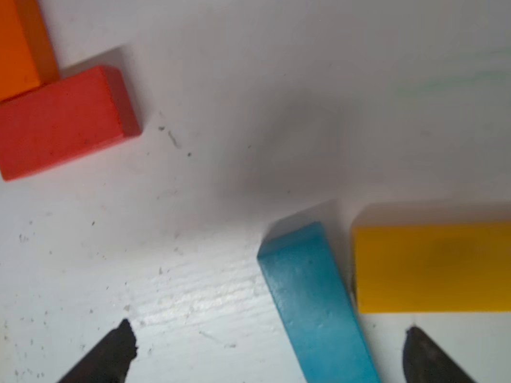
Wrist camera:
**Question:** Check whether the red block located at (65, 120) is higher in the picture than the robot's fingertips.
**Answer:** Yes

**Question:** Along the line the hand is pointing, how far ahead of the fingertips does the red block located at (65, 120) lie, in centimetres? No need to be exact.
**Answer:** Approx. 6cm

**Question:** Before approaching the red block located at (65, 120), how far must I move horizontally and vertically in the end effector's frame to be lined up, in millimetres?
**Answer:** Left by 81mm and up by 42mm

